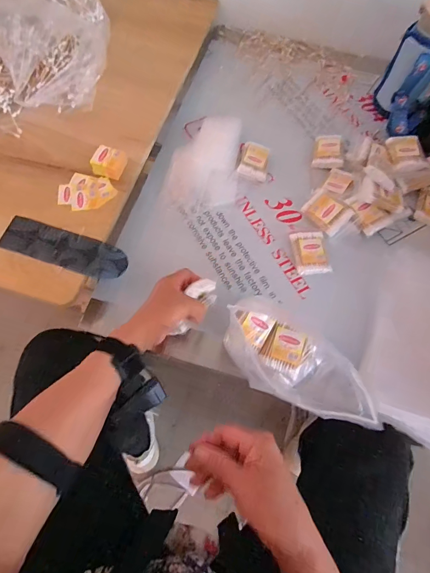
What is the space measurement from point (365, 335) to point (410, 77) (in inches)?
18.76

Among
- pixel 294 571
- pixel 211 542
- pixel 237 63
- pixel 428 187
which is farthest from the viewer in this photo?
pixel 237 63

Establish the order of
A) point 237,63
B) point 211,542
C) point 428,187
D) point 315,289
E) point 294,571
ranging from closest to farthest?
point 294,571
point 211,542
point 315,289
point 428,187
point 237,63

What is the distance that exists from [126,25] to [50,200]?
1.649ft

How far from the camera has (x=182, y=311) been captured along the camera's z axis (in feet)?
1.395

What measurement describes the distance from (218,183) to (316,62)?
42.4cm

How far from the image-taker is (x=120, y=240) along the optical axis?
57.1cm

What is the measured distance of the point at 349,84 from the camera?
74.3 cm

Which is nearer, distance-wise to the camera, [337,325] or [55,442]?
[55,442]

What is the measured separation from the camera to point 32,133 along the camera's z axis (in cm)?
58.6

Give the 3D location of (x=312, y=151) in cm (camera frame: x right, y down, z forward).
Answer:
(19.2, -26.7, 66.3)

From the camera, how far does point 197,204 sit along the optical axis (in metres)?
0.605

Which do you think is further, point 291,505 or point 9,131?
point 9,131

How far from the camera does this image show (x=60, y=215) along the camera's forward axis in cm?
52.6

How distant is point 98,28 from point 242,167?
416 millimetres

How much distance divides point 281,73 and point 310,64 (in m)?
0.075

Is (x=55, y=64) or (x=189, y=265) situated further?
(x=55, y=64)

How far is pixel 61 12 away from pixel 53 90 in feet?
0.637

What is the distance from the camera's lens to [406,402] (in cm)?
49.0

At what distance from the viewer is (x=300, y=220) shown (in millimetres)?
611

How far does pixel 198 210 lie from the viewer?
60.3 cm

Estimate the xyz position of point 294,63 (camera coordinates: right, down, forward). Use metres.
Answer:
(0.181, -0.512, 0.764)

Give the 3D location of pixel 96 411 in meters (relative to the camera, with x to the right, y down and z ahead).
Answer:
(-0.115, 0.120, 0.330)
